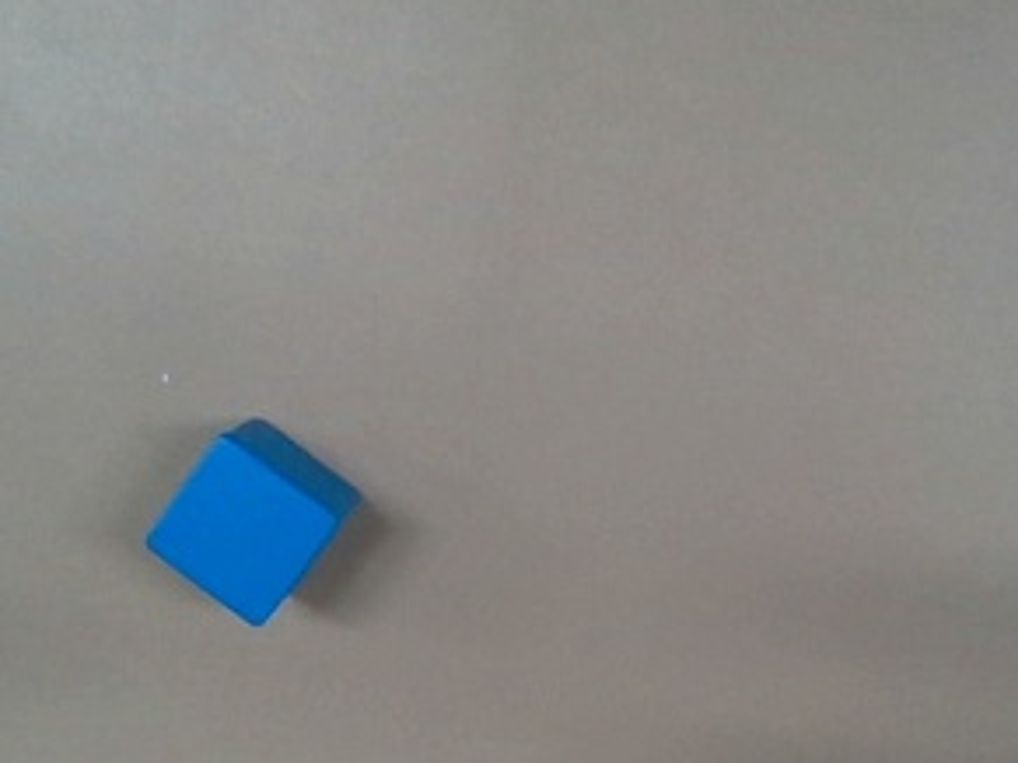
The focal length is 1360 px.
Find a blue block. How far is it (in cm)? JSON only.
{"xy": [253, 530], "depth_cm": 45.9}
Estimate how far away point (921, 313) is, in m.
0.490
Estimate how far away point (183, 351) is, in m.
0.499
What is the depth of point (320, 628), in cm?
51.4
